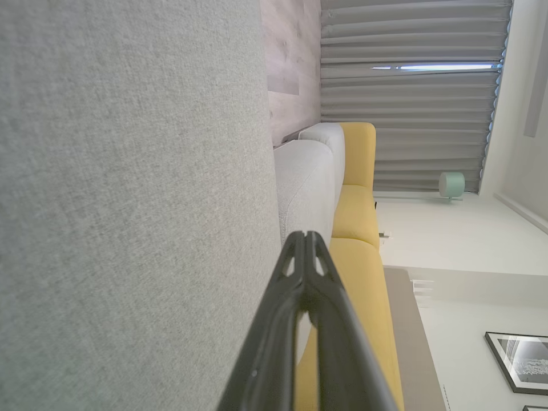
> Find the depth of the surface at [501, 111]. Tell me briefly.
2.88 meters.
> How far away from the viewer does the surface at [123, 257] sit? Tell me briefly.
Around 0.14 meters.
> distance camera the surface at [544, 210]
Tell me briefly.
About 2.38 meters from the camera.
> I'd like the distance from the camera to the surface at [311, 39]. Tell me briefly.
Estimated at 2.68 meters.
> Give me the range from the camera to the surface at [151, 385]. Tell me briefly.
I'd estimate 0.16 meters.
> If you stretched a string from the surface at [123, 257] straight to the surface at [501, 111], how long would it be? Tell me briefly.
Around 3.96 meters, point to point.
